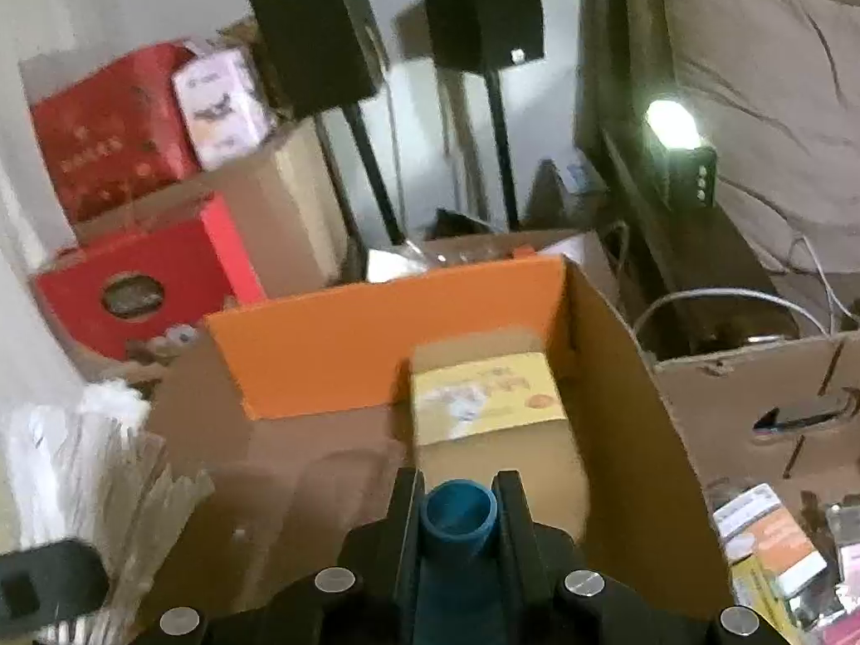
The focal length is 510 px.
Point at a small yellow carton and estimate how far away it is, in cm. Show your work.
Position in the image: (486, 398)
Endpoints: (416, 453), (572, 430)
Span in pixels = √((572 − 416)² + (453 − 430)²) = 158 px
Actual span ≈ 7.5 cm
Depth = focal length × actual span / span in pixels = 510 × 7.5 / 158 = 24.2 cm
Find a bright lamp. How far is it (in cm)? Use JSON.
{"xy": [668, 124], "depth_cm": 51.1}
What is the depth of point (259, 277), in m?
0.721
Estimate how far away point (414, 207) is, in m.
1.062
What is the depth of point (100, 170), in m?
0.566
